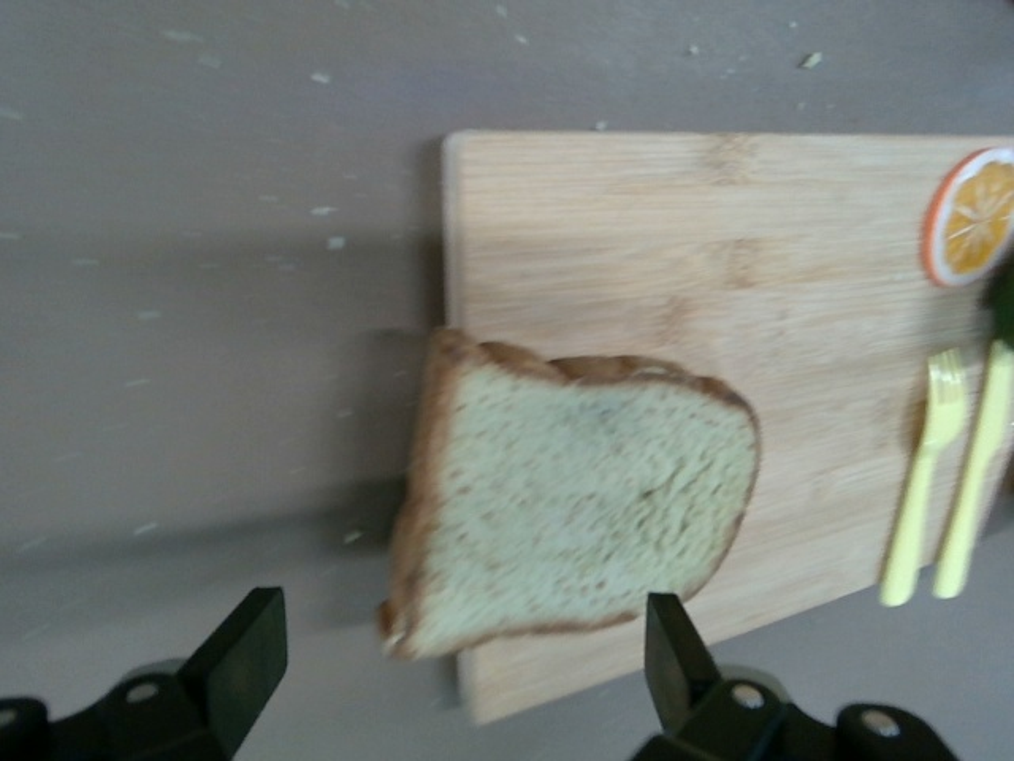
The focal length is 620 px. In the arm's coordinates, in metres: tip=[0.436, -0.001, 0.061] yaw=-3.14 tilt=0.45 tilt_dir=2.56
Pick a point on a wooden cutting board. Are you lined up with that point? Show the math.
Wooden cutting board: at (751, 260)
Spot straight below the gripper: (430, 530)
Offset right in the image ≈ 0.132 m
Offset up in the image ≈ 0.075 m
Image right, in the arm's axes = (cos(yaw), sin(yaw)) = (cos(-3.14), sin(-3.14)) = (-1.000, -0.002)
Image up, in the arm's axes = (-sin(yaw), cos(yaw)) = (0.002, -1.000)
Move = offset right × image right + offset up × image up = 0.132 × (-1.000, -0.002) + 0.075 × (0.002, -1.000) = (-0.132, -0.075) m
Goal = tip + move = (0.436, -0.001) + (-0.132, -0.075) = (0.304, -0.076) m
Distance to move = √((-0.132)² + (-0.075)²) = 0.152 m
Lined up (within 0.02 m)? 0.152 ≥ 0.02, so no
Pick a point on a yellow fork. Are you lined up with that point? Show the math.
Yellow fork: at (948, 397)
Spot straight below the gripper: (430, 530)
Offset right in the image ≈ 0.257 m
Offset up in the image ≈ 0.004 m
Image right, in the arm's axes = (cos(yaw), sin(yaw)) = (cos(-3.14), sin(-3.14)) = (-1.000, -0.002)
Image up, in the arm's axes = (-sin(yaw), cos(yaw)) = (0.002, -1.000)
Move = offset right × image right + offset up × image up = 0.257 × (-1.000, -0.002) + 0.004 × (0.002, -1.000) = (-0.257, -0.005) m
Goal = tip + move = (0.436, -0.001) + (-0.257, -0.005) = (0.179, -0.006) m
Distance to move = √((-0.257)² + (-0.005)²) = 0.257 m
Lined up (within 0.02 m)? 0.257 ≥ 0.02, so no
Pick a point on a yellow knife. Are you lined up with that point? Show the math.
Yellow knife: at (948, 579)
Spot straight below the gripper: (430, 530)
Offset right in the image ≈ 0.314 m
Offset up in the image ≈ -0.125 m
Image right, in the arm's axes = (cos(yaw), sin(yaw)) = (cos(-3.14), sin(-3.14)) = (-1.000, -0.002)
Image up, in the arm's axes = (-sin(yaw), cos(yaw)) = (0.002, -1.000)
Move = offset right × image right + offset up × image up = 0.314 × (-1.000, -0.002) + (-0.125) × (0.002, -1.000) = (-0.314, 0.124) m
Goal = tip + move = (0.436, -0.001) + (-0.314, 0.124) = (0.122, 0.123) m
Distance to move = √((-0.314)² + 0.124²) = 0.338 m
Lined up (within 0.02 m)? 0.338 ≥ 0.02, so no
